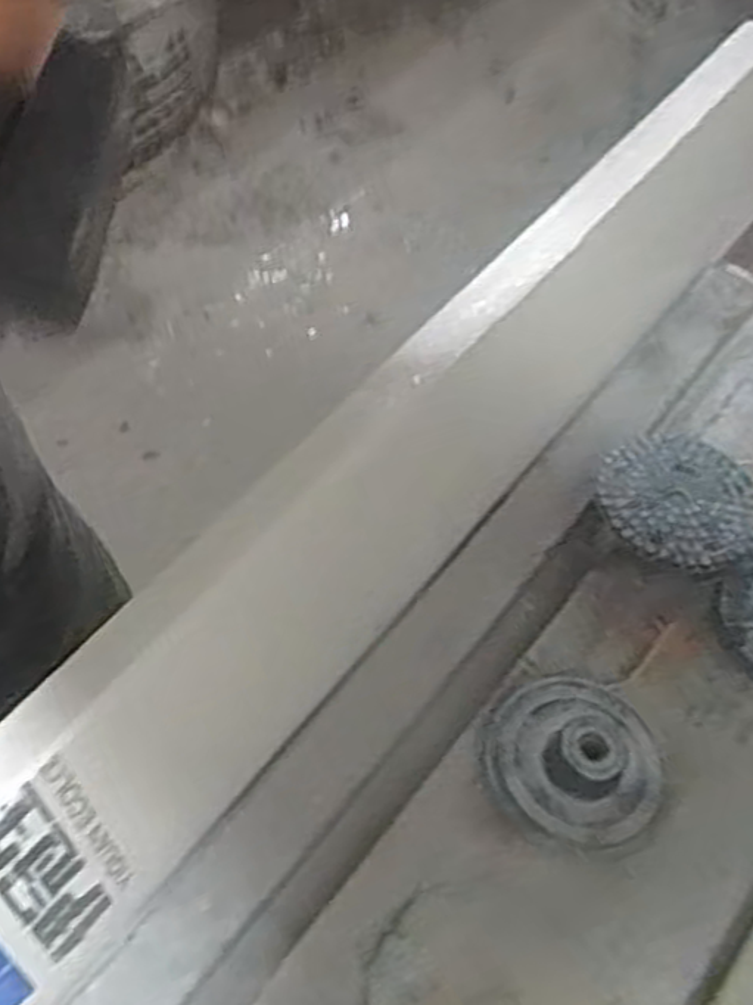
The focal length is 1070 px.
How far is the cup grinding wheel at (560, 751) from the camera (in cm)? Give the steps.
Edges: (479, 760), (662, 760)
Real span ≈ 7.8 cm
Span in the image = 662 − 479 = 183 px
Distance = focal length × real span / span in the image = 1070 × 7.8 / 183 = 45.6 cm
